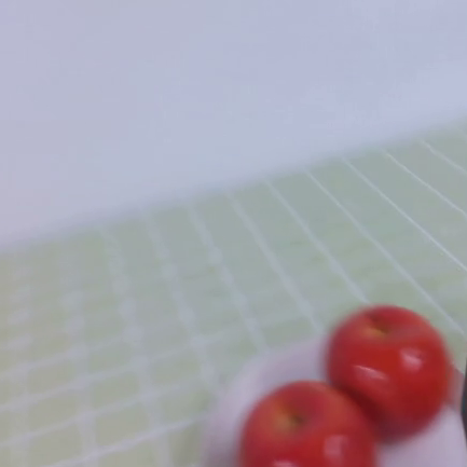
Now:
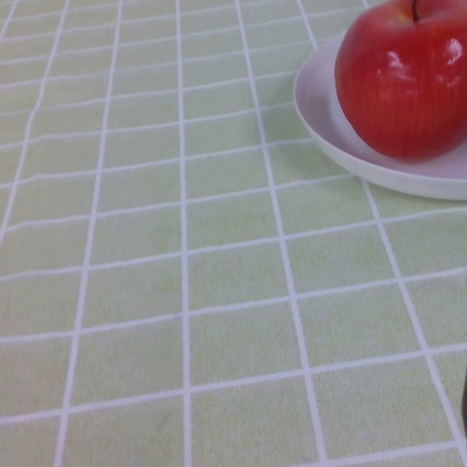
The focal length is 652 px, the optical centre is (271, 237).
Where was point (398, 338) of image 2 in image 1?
out of view
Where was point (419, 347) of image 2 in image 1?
out of view
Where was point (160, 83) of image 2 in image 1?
[67, 452]
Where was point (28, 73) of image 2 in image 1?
out of view
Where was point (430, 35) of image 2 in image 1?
[310, 442]
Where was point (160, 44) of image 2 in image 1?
[63, 397]
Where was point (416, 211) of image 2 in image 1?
out of view
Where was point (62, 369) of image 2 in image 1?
out of view
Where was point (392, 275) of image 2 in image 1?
out of view
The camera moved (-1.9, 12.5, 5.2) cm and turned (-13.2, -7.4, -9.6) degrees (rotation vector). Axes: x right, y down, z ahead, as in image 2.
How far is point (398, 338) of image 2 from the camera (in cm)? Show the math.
In image 1: out of view, so can't triangulate
Depth ≈ 27.1 cm
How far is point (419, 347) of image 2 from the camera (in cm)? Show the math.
In image 1: out of view, so can't triangulate
Depth ≈ 26.6 cm
